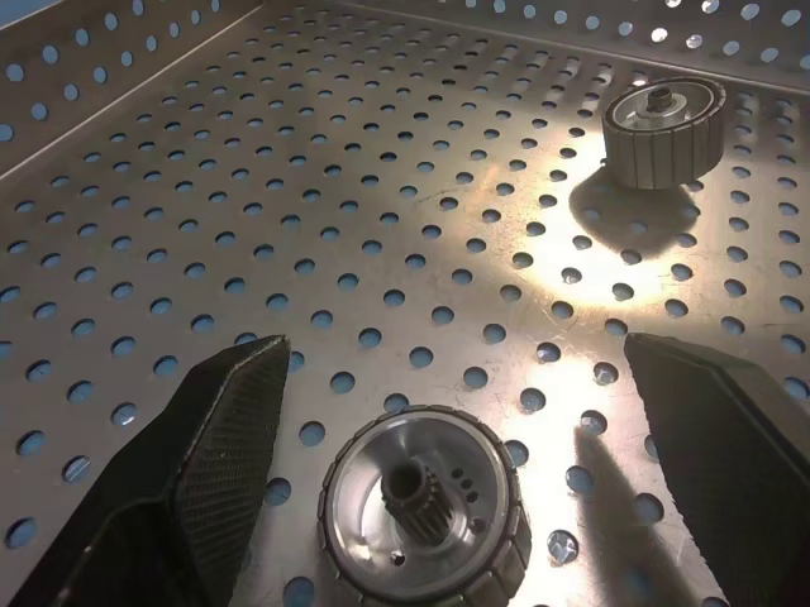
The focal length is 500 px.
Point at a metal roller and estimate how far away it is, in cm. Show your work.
Pixel: (662, 127)
Edges: (664, 80), (664, 189)
Size in pixels = 189 − 80 = 109 px
Real size ≈ 3.7 cm
Distance = focal length × real size / size in pixels = 500 × 3.7 / 109 = 17.0 cm
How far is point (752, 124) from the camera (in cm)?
19.4
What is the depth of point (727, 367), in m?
0.076
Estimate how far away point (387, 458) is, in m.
0.096
